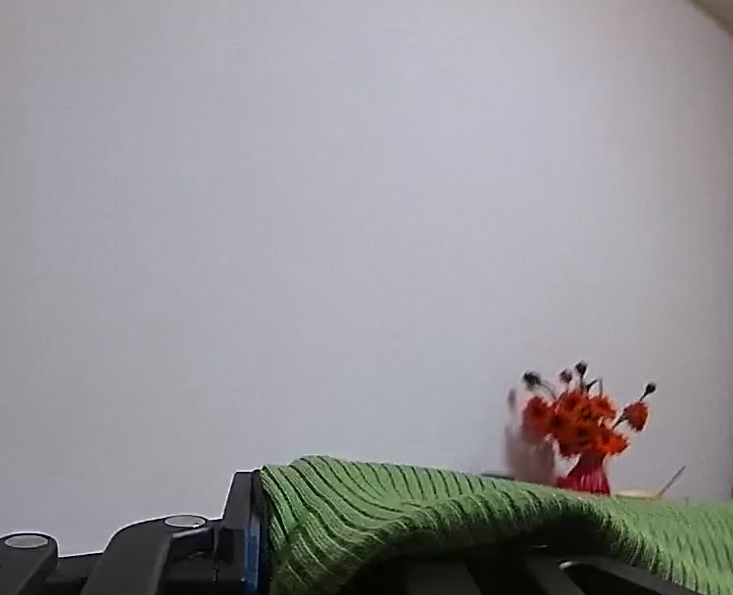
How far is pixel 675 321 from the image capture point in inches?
71.59

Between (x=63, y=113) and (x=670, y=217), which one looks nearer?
(x=63, y=113)

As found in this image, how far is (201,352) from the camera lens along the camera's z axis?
1.115m

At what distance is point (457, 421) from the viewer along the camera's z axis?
1378 millimetres

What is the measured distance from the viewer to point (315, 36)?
1232 mm

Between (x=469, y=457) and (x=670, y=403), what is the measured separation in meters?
0.729

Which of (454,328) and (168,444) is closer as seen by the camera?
(168,444)

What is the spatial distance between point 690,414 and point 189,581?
6.612ft

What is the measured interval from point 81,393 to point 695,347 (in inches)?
62.64

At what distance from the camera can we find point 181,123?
1094 mm

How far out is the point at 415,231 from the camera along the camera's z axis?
1328 mm

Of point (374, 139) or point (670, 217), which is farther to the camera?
point (670, 217)

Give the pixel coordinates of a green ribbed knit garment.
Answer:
(618,528)

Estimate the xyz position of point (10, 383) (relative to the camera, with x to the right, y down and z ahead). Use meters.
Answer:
(-0.499, 0.121, 0.936)

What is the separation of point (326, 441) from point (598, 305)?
75.1 centimetres

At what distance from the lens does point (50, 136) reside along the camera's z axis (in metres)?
0.975

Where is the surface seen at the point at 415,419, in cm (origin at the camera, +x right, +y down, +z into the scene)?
(9.1, 22.2, 132.4)

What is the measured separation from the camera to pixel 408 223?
132.1 cm
